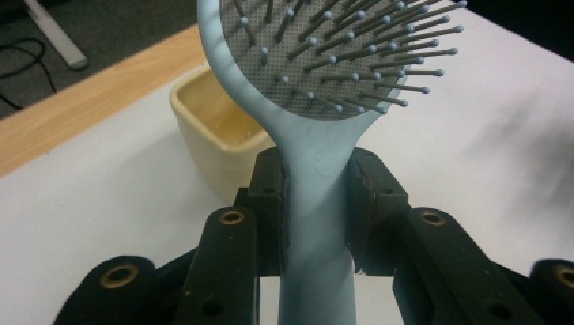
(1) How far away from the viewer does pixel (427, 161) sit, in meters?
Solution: It's 0.332m away.
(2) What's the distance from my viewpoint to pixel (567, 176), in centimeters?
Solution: Close to 33.3cm.
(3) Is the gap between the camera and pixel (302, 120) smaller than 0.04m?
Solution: No.
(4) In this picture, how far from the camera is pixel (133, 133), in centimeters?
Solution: Roughly 32.7cm from the viewpoint.
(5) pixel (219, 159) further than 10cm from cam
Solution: Yes.
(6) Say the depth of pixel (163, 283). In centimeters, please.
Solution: Estimated at 6.2cm.
